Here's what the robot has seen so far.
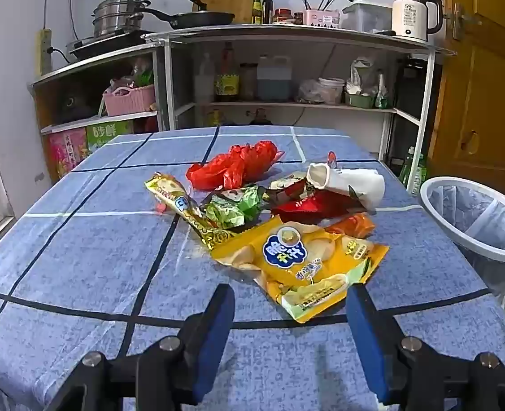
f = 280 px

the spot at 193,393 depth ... 6.2 centimetres.
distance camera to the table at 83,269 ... 23.0 centimetres.
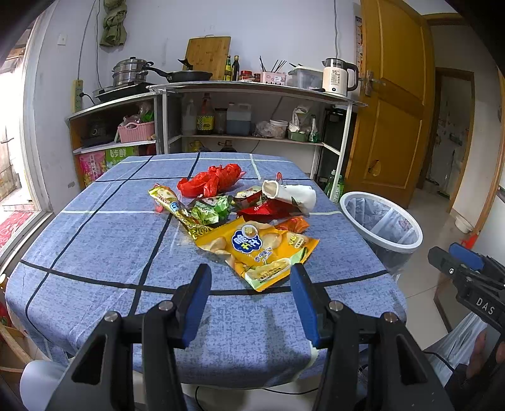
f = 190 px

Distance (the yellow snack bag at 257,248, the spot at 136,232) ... 17.8 centimetres.
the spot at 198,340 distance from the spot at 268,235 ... 15.4 centimetres.
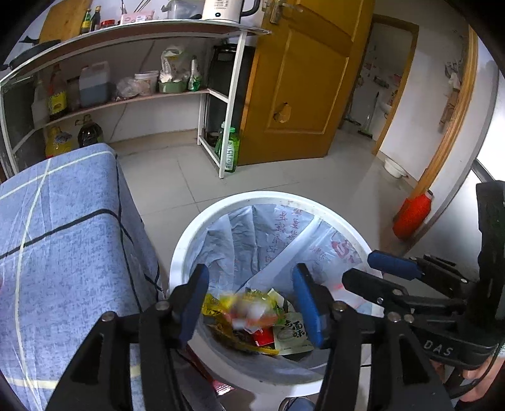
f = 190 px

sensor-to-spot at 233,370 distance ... 11.2 centimetres.
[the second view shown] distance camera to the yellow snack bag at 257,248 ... 23.1 centimetres.
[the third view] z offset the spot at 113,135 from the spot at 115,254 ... 70.7 centimetres.
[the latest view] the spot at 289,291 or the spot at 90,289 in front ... The spot at 90,289.
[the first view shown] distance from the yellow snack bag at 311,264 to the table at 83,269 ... 21.8 centimetres.
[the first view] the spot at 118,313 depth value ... 18.8 centimetres.
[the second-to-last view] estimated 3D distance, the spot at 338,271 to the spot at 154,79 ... 144.3 centimetres.
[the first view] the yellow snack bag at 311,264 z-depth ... 22.1 centimetres.
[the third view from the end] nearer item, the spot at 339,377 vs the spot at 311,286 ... The spot at 339,377.
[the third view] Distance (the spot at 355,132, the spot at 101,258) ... 331.1 centimetres.
